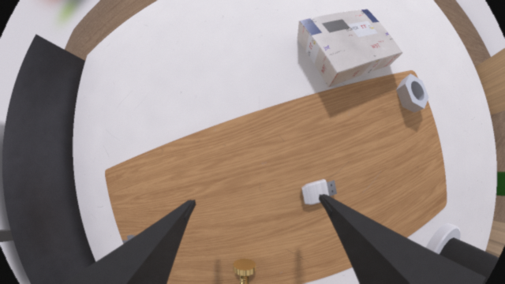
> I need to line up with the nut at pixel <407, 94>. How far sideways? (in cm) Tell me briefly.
Something like 17.3 centimetres right.
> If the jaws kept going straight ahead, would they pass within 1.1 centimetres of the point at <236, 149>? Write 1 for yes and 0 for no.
0
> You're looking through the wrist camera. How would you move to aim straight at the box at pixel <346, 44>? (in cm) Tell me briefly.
9.3 centimetres right and 12.5 centimetres up.
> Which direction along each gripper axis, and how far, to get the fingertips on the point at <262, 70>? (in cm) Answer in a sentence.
It's 0.9 centimetres right, 9.7 centimetres up and 10.2 centimetres forward.
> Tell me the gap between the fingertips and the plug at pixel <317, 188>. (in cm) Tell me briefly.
7.3 centimetres, roughly.
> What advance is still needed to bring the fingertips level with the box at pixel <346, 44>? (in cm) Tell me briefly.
6.1 centimetres in the pointing direction.
